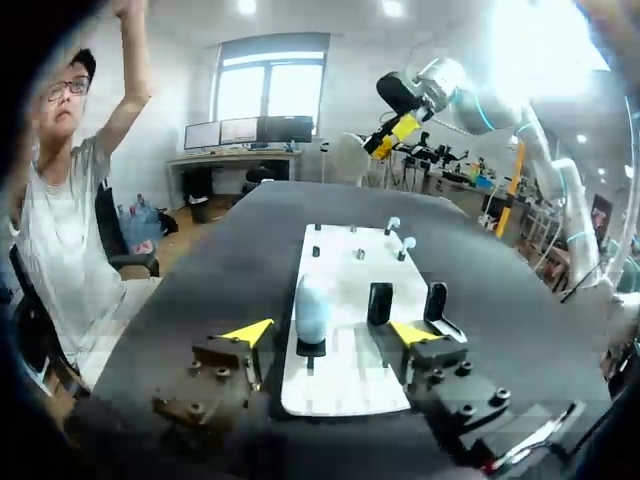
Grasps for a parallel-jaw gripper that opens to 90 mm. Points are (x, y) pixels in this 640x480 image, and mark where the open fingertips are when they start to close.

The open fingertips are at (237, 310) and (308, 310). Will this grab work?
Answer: No

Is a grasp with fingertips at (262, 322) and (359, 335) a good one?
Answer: Yes

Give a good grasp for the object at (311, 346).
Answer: [[280, 323], [342, 326]]

